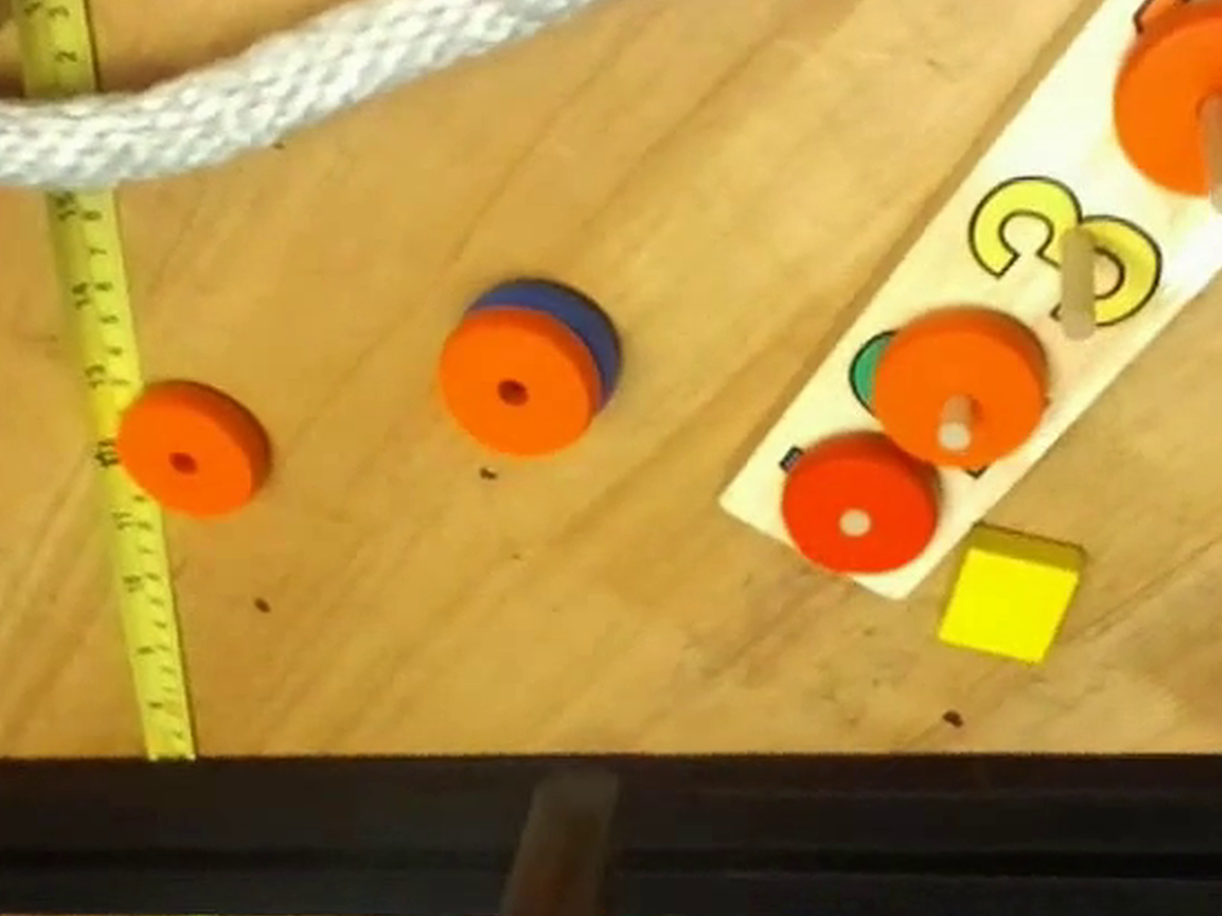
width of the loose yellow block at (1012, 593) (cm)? The loose yellow block at (1012, 593) has a width of 2.9 cm.
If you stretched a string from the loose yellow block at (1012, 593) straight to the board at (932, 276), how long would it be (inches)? Measured in 3D, the distance from the loose yellow block at (1012, 593) to the board at (932, 276) is 3.7 in.
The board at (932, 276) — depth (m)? The board at (932, 276) appears at a camera distance of 0.341 m.
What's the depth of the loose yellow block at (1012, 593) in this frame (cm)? Seen from the camera, the loose yellow block at (1012, 593) lies at a depth of 40.2 cm.
